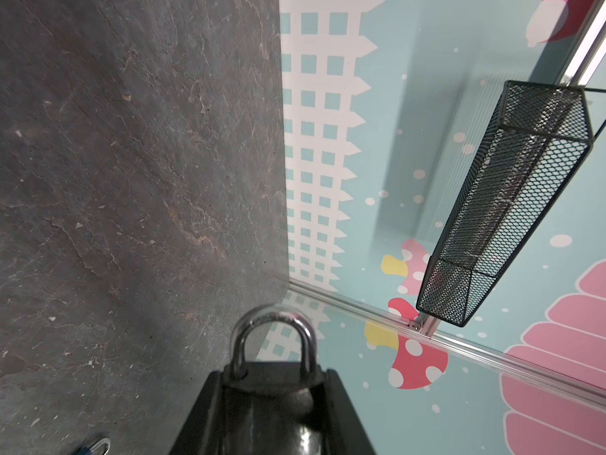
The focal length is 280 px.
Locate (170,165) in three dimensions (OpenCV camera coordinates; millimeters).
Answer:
(-151, -65, 304)

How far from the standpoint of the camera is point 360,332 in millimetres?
911

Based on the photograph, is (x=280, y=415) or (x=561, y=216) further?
(x=561, y=216)

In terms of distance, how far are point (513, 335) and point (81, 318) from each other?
952 millimetres

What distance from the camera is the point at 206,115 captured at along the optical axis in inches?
13.54

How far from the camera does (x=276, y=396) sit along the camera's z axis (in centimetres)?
7.9

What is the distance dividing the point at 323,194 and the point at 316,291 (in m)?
0.377

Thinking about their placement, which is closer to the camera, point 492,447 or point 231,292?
point 231,292

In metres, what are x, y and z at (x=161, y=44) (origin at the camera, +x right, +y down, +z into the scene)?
(-0.136, -0.163, 0.256)

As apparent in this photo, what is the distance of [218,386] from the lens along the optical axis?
80 mm

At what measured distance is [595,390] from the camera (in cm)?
80.4

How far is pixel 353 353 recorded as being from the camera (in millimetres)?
862

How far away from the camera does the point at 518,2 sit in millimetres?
416

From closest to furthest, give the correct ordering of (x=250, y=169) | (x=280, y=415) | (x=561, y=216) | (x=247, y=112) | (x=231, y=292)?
(x=280, y=415), (x=247, y=112), (x=250, y=169), (x=231, y=292), (x=561, y=216)

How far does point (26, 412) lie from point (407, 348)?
87.8 centimetres

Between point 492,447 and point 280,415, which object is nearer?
point 280,415

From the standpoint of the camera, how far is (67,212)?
0.206m

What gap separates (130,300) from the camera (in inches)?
11.51

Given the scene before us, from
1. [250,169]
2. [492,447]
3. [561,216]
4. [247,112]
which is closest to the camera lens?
[247,112]

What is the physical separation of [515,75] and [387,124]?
0.190m

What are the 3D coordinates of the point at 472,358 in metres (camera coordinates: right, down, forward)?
(0.473, 0.348, 0.866)

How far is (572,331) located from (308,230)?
64.6 cm

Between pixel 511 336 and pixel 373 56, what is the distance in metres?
0.748
